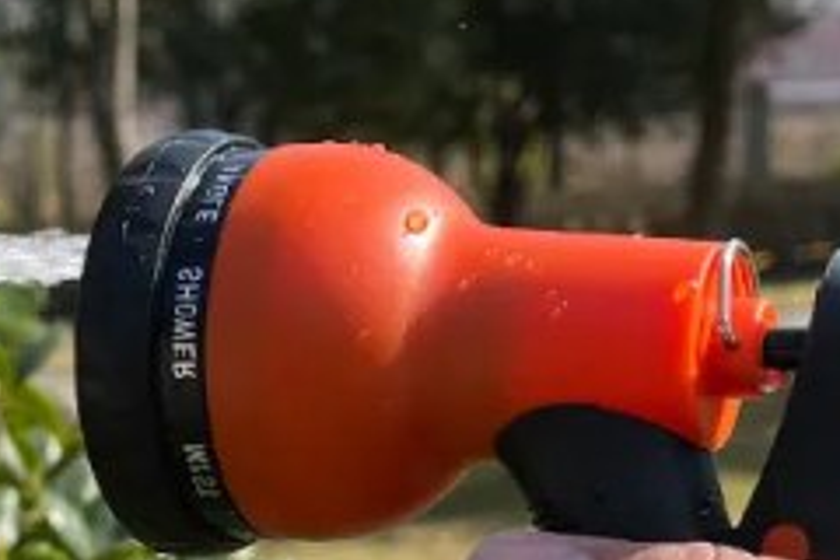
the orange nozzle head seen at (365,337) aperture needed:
50 millimeters
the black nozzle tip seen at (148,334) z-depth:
494 millimeters
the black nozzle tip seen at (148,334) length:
55 millimeters
